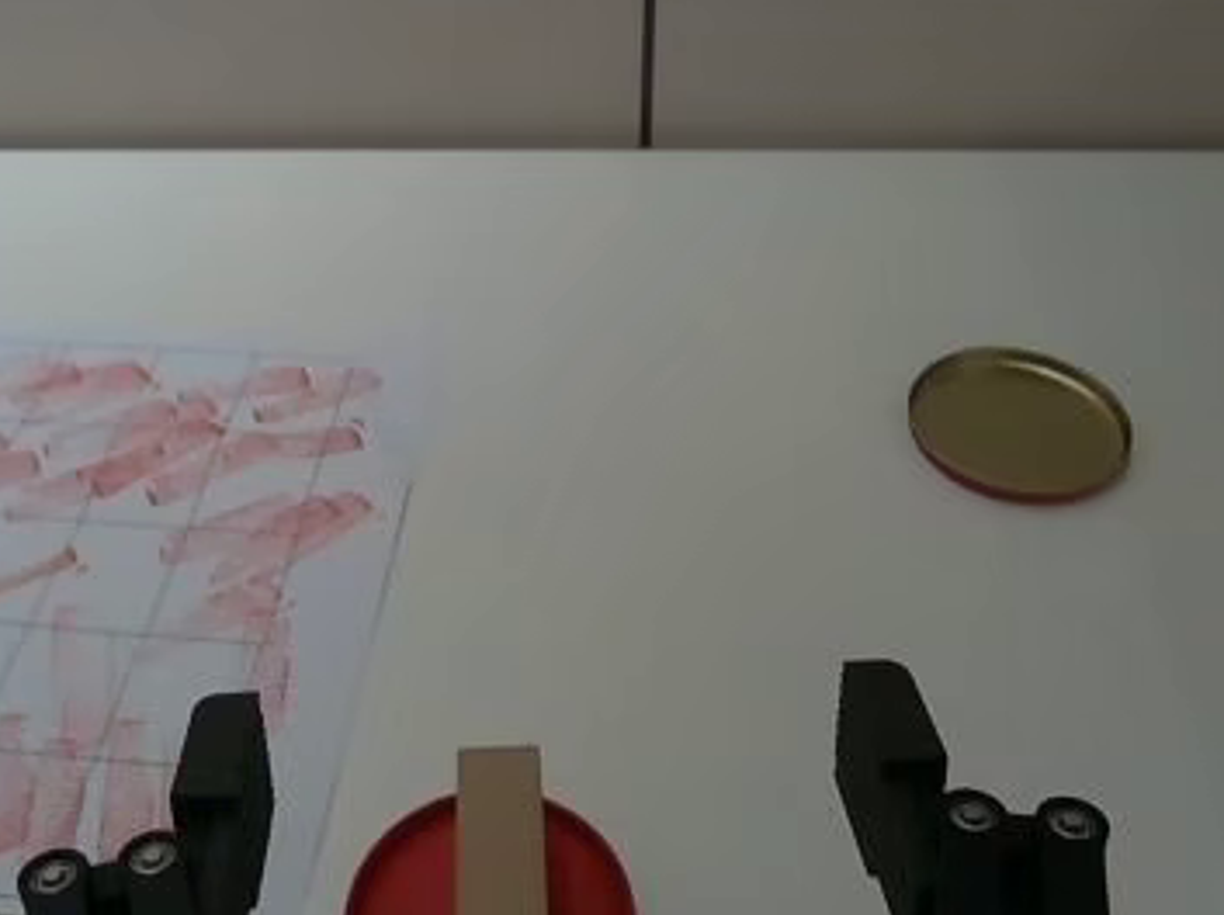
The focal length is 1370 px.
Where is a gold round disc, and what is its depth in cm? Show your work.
Location: (1010, 421)
Edges: (910, 424), (1128, 424)
Apparent span = 1128 - 910 = 218 px
Actual span ≈ 7.1 cm
Depth = focal length × actual span / apparent span = 1370 × 7.1 / 218 = 44.6 cm
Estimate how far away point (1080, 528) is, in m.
0.412
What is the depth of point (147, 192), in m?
0.541
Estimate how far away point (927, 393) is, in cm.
45.0
